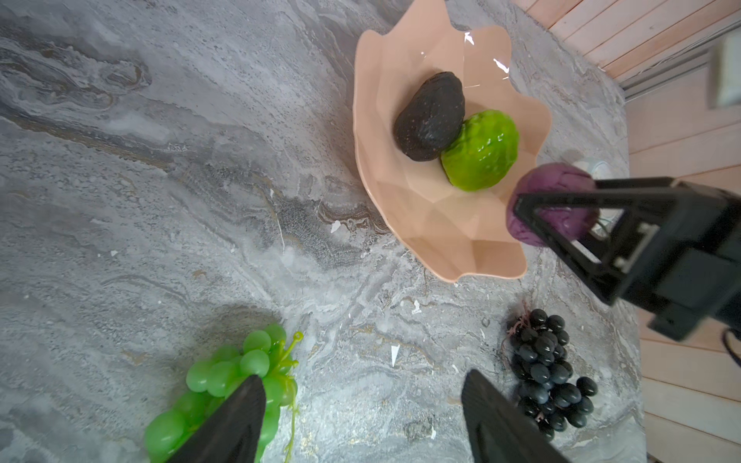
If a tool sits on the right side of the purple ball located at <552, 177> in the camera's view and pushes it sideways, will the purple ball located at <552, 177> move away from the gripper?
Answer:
No
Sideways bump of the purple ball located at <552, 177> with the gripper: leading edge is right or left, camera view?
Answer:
Right
